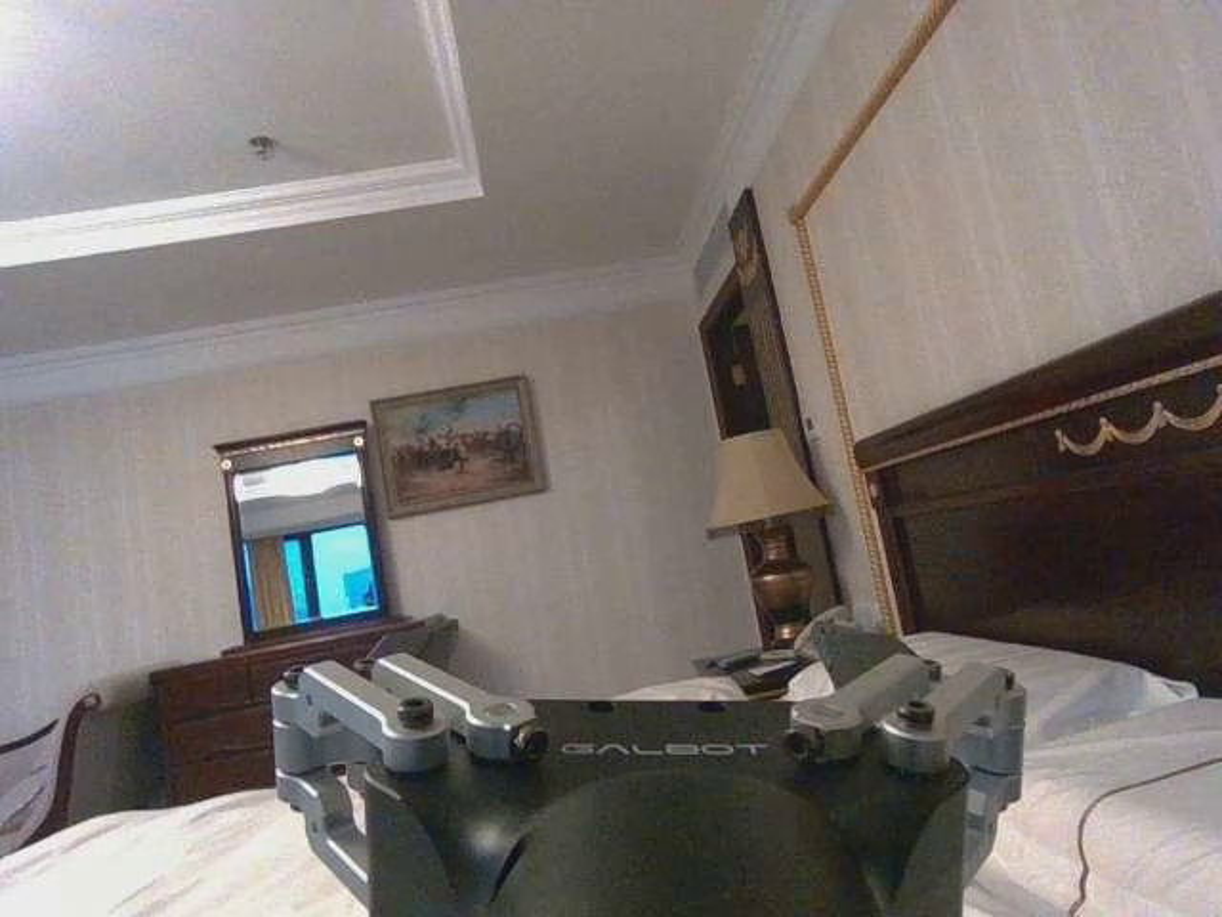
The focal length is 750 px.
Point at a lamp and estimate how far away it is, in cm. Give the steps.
Location: (760, 482)
Opposite edges: (726, 440), (810, 590)
Apparent size = sqrt((810 - 726)^2 + (590 - 440)^2) = 172 px
Actual size ≈ 56.5 cm
Depth = focal length * actual size / apparent size = 750 * 56.5 / 172 = 246.4 cm
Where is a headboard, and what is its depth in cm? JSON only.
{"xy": [1051, 505], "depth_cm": 137.1}
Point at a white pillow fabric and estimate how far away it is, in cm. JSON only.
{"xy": [1079, 692], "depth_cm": 114.8}
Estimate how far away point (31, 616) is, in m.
3.48
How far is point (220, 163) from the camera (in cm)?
259.0
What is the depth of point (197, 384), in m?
3.70
